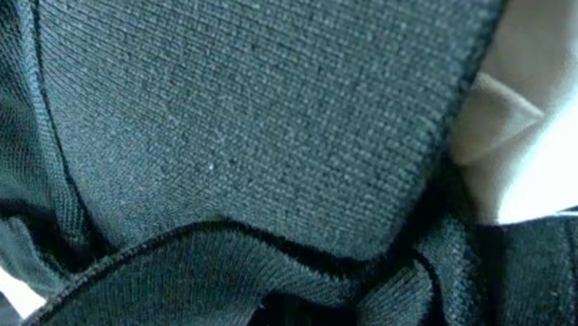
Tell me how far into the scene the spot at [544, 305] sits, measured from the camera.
Looks like 0.079 m.
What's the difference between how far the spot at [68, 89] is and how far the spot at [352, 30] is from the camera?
It's 0.039 m deeper.
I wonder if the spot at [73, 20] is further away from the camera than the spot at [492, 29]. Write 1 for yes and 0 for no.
1
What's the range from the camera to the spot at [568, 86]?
0.067 m from the camera.
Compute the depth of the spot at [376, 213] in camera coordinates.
That's 0.079 m.
